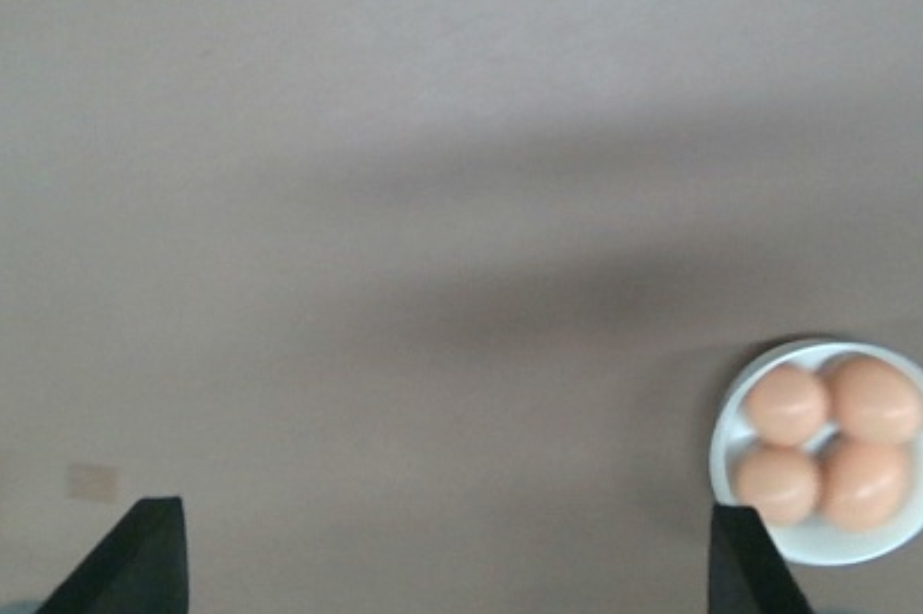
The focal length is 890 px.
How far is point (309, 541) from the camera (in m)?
0.52
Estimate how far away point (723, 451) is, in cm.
46.2
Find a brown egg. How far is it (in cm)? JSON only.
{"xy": [868, 477], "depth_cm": 44.9}
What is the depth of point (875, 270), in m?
0.48
